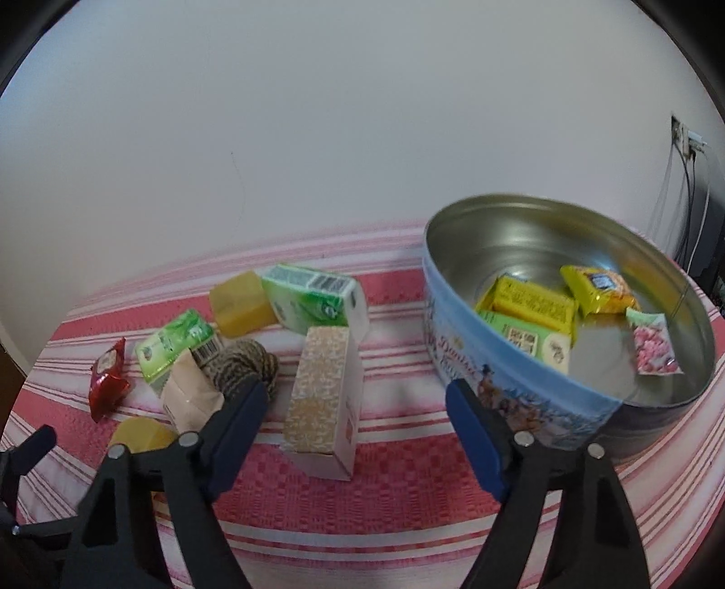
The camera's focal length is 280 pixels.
Measure how far the white patterned box at (324, 399) and the striped cloth at (408, 508) are from each other.
=> roughly 6.7 centimeters
Give me the range from the camera to the striped cloth at (408, 508).
=> roughly 10.4 centimeters
Find the real distance, not the image one, between the spot at (208, 189) and the round tin at (535, 390).
=> roughly 35.6 centimeters
At what distance from the camera does the round tin at (535, 390) appear?
=> roughly 8.4 centimeters
